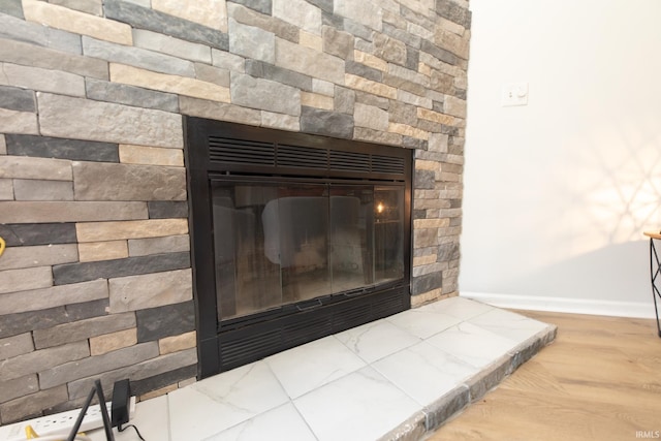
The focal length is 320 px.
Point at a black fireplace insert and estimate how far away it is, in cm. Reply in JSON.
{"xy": [292, 238], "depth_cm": 121.4}
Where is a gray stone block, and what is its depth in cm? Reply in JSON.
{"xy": [107, 122], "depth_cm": 87.4}
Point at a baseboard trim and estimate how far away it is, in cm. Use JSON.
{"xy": [565, 304], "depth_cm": 167.4}
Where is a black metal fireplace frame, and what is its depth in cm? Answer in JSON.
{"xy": [293, 166], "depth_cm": 116.3}
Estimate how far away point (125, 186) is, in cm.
90.0
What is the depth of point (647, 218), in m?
1.56
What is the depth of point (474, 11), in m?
1.68
